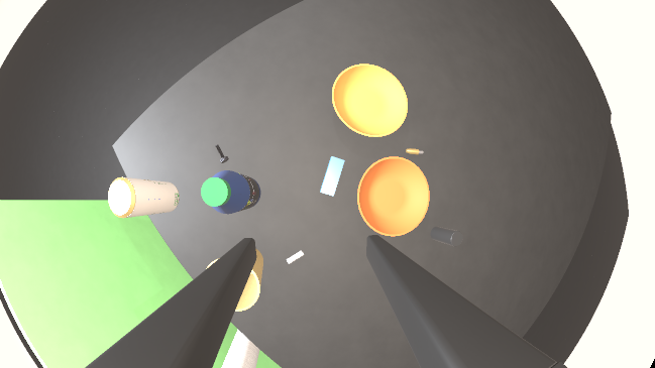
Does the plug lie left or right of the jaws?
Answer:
right
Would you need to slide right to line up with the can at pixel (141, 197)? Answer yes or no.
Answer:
no
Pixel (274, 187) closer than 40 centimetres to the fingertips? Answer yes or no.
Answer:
yes
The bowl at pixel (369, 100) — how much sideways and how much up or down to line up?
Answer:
10.7 centimetres right, 13.6 centimetres up
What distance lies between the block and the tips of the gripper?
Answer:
25.1 centimetres
